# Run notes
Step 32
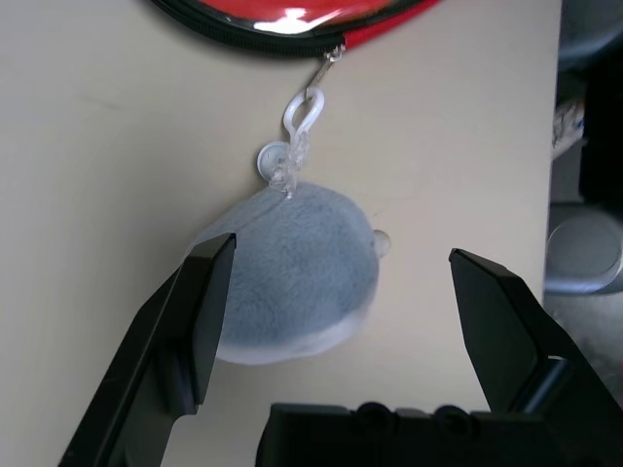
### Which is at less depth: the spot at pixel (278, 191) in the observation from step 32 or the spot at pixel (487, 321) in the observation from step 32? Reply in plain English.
Going with the spot at pixel (487, 321) in the observation from step 32.

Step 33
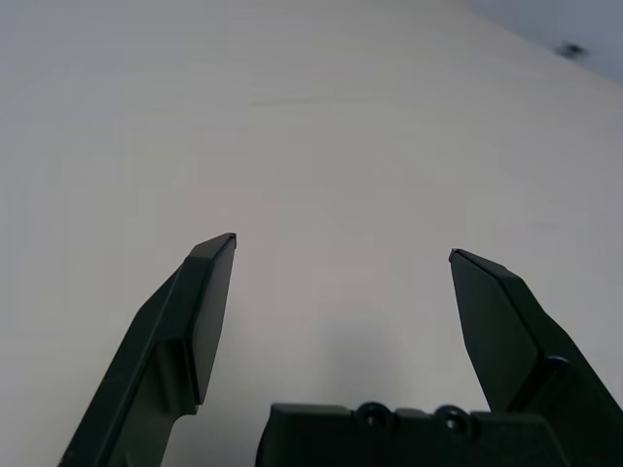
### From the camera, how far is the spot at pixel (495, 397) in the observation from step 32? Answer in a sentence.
The camera is 3.7 in from the spot at pixel (495, 397) in the observation from step 32.

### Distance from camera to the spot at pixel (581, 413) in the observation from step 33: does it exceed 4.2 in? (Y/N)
N

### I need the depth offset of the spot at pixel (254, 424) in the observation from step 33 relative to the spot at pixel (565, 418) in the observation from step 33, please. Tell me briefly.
Looks like 3.3 in.

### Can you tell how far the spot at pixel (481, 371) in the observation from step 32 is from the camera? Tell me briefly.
4.1 in.

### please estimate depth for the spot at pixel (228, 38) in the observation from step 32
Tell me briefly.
Depth: 7.9 in.

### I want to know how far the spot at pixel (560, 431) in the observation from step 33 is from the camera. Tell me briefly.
3.0 in, roughly.

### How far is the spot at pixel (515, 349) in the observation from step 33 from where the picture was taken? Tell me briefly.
About 3.4 in.

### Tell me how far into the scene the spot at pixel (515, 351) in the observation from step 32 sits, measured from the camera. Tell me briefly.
Somewhere near 3.4 in.

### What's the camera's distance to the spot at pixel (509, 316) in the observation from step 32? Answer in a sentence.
I'd say 3.6 in.

